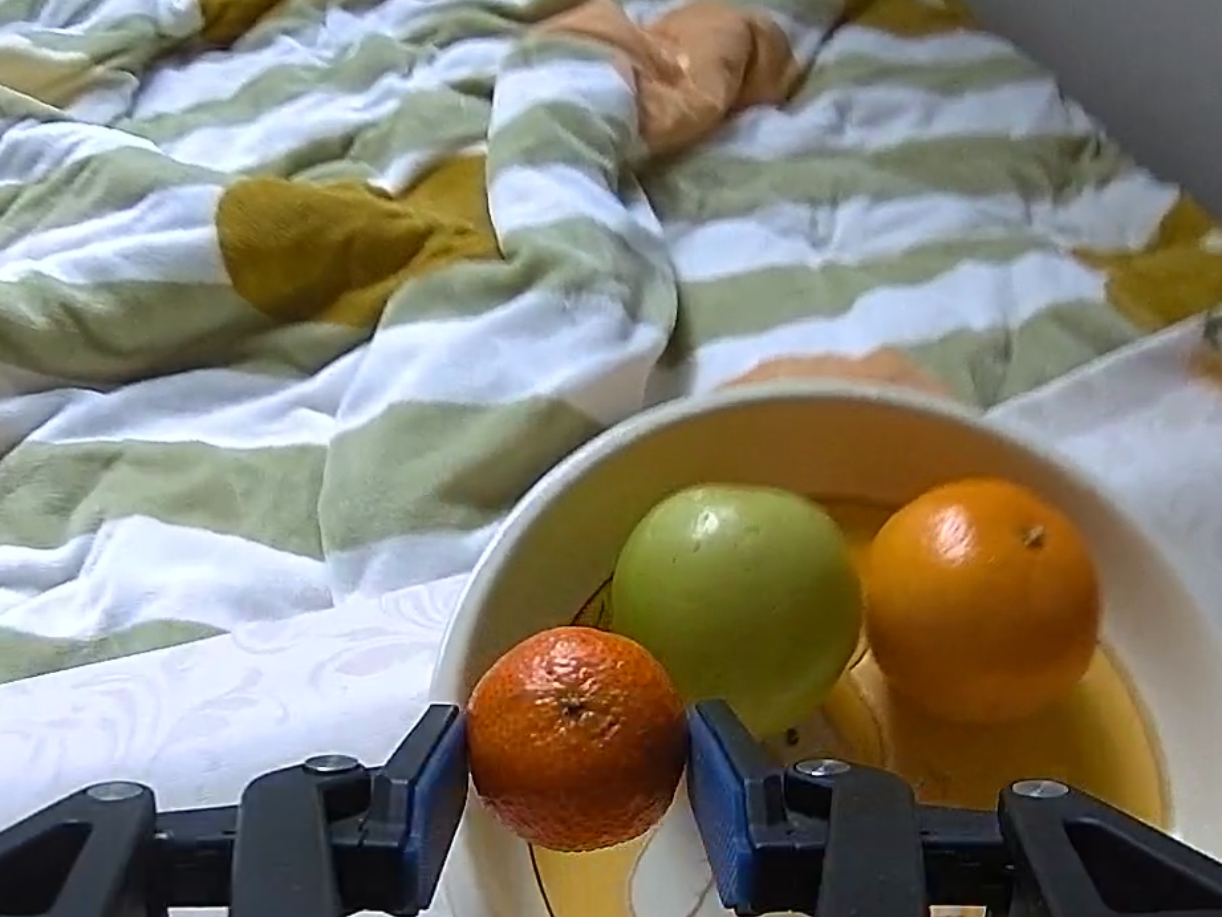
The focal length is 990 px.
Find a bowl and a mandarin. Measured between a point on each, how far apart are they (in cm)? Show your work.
Bowl: pixel (527, 534), depth ≈ 21.3 cm
Mandarin: pixel (576, 735), depth ≈ 13.5 cm
Gap in the image plane ≈ 2.8 cm
Depth gap = 21.3 - 13.5 = 7.8 cm
Straight-line distance = √(gap in the image plane² + depth gap²) = √(2.8² + 7.8²) = 8.3 cm
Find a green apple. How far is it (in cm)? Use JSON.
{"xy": [739, 607], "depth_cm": 18.8}
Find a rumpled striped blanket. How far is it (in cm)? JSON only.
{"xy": [182, 268], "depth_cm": 51.7}
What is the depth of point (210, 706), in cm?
22.1
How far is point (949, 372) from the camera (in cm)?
49.8
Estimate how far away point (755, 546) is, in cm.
19.2
